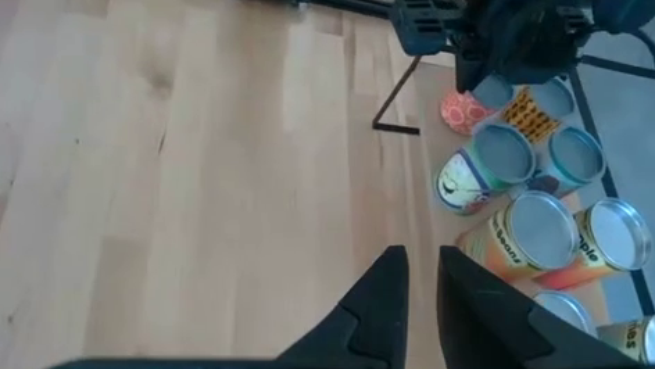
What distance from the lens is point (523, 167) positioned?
40.1cm

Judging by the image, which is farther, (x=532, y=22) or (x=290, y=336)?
(x=290, y=336)

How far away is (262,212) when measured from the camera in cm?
56.4

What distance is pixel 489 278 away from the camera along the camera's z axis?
82 millimetres

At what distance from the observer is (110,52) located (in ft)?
1.987

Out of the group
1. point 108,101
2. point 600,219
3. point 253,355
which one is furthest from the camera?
point 108,101

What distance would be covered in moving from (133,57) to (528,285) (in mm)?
562

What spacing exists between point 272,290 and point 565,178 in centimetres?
34.3

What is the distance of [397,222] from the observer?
0.605m

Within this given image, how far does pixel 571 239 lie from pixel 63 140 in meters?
0.551

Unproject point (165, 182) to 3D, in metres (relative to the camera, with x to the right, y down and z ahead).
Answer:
(-0.191, -0.002, 0.550)

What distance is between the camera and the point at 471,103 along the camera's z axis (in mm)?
460

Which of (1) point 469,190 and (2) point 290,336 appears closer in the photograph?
(1) point 469,190

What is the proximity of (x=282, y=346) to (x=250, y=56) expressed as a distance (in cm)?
40.5

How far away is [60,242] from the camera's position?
0.495m

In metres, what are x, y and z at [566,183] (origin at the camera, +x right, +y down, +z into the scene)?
(0.238, -0.001, 0.419)

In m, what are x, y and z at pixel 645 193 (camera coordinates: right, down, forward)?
(1.531, 0.043, 1.985)

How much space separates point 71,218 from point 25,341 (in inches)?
5.08

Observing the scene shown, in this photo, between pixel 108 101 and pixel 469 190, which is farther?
pixel 108 101

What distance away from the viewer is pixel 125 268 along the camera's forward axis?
499 mm

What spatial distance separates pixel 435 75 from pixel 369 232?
8.57 inches

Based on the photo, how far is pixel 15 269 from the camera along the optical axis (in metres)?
0.474

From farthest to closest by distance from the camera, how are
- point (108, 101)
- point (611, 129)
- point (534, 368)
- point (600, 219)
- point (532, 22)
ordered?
point (611, 129) > point (108, 101) > point (600, 219) > point (532, 22) > point (534, 368)
